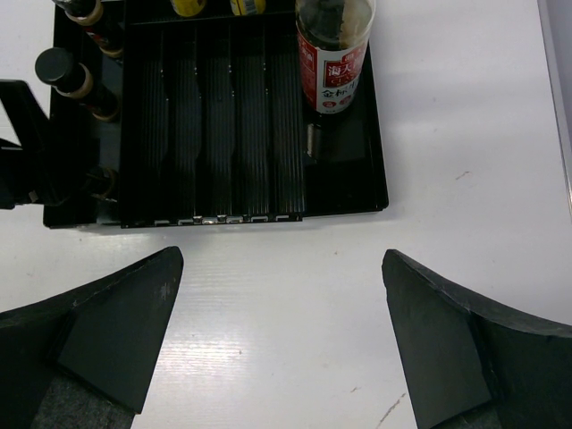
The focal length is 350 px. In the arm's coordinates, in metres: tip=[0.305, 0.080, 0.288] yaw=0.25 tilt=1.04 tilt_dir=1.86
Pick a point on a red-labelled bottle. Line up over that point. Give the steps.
Red-labelled bottle: at (332, 54)
Where the gripper would land: (310, 265)
Gap right in the image: about 0.028 m
Gap up in the image: about 0.174 m
Image right, in the arm's axes = (cos(yaw), sin(yaw)) = (cos(0.25), sin(0.25)) = (0.969, 0.247)
Image up, in the arm's axes = (-sin(yaw), cos(yaw)) = (-0.247, 0.969)
Move = gap right * image right + gap up * image up = 0.028 * (0.969, 0.247) + 0.174 * (-0.247, 0.969) = (-0.016, 0.176) m
Goal = tip + move = (0.305, 0.080) + (-0.016, 0.176) = (0.289, 0.256) m
Distance to move = sqrt((-0.016)^2 + 0.176^2) = 0.177 m
Lined up before moving (within 0.02 m)? 0.177 >= 0.02, so no
